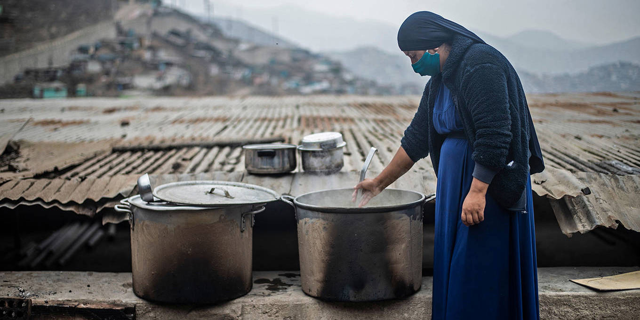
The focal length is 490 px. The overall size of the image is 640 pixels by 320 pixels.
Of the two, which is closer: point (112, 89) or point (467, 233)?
point (467, 233)

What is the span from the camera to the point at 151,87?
36062mm

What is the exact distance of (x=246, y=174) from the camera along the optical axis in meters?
4.50

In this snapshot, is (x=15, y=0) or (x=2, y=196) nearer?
(x=2, y=196)

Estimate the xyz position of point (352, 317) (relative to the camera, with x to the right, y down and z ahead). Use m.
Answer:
(0.22, 1.08, 3.37)

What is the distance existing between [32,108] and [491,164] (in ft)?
31.2

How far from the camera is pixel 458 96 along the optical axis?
8.29 feet

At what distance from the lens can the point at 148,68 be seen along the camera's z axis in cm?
3934

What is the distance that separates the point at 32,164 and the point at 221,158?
191 centimetres

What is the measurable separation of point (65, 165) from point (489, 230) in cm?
411

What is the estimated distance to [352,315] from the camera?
3.37m

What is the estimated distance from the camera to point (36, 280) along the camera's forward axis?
13.2 ft

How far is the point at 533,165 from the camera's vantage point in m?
2.75

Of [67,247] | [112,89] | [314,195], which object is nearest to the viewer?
[314,195]

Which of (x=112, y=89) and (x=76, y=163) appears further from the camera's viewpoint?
(x=112, y=89)

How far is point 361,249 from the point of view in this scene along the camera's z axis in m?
3.22

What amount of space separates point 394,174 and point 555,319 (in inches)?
63.2

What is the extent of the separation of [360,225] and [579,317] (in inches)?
68.6

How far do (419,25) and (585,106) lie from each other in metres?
7.53

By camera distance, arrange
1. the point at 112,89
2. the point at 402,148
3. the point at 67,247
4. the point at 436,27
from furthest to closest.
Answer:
1. the point at 112,89
2. the point at 67,247
3. the point at 402,148
4. the point at 436,27

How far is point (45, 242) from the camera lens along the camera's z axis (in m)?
7.31

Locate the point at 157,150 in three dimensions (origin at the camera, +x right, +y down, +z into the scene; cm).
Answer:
(-182, -11, 556)

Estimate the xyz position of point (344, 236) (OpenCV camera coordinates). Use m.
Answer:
(0.16, 0.50, 3.22)
